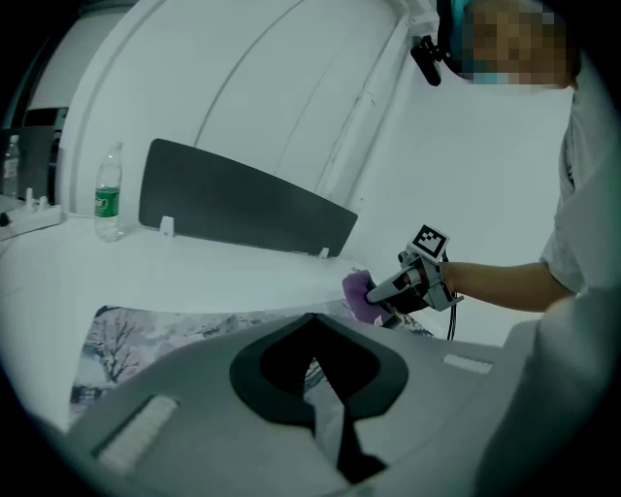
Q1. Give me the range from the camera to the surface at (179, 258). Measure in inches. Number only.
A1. 10.9

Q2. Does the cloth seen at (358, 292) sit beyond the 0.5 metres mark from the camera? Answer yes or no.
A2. no

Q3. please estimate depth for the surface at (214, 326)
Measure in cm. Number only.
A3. 18.8

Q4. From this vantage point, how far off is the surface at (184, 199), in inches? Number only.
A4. 12.3

